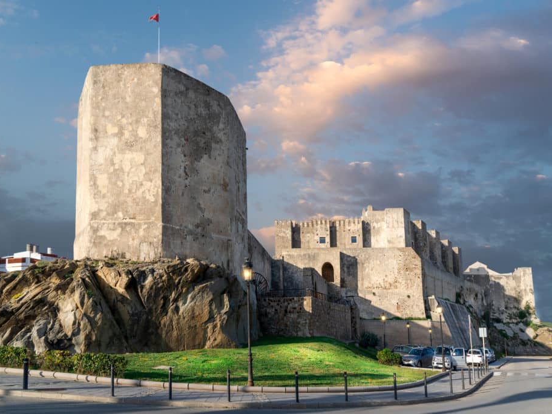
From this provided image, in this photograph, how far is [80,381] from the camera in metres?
15.9

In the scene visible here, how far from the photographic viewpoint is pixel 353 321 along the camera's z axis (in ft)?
133

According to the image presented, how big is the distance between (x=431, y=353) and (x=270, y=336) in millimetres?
9045

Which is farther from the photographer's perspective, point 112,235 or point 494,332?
point 494,332

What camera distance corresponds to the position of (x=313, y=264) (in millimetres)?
55067

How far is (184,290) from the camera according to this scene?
24749 mm

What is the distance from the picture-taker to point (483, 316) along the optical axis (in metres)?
77.4

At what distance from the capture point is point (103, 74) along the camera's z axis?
2849 cm

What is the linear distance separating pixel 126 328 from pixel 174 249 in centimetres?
531

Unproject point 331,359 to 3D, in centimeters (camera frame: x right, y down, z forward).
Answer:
(223, 608, 2302)

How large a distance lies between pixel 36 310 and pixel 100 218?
6.13 meters

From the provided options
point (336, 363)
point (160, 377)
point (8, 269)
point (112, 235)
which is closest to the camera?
point (160, 377)

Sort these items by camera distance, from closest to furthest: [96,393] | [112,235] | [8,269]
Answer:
[96,393], [112,235], [8,269]

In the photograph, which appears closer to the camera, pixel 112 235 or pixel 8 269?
pixel 112 235

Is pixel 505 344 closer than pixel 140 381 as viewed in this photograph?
No

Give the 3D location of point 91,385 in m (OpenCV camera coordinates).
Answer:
(-4.81, 4.66, 15.17)

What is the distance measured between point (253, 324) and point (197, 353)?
6.78 metres

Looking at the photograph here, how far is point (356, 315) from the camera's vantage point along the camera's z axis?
41.8 m

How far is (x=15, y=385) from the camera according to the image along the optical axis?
14357mm

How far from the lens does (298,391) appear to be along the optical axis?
13953 millimetres

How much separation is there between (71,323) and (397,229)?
48.0 meters

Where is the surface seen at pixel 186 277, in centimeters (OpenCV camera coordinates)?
(-383, 302, 2492)

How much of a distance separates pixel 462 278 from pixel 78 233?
5533 cm
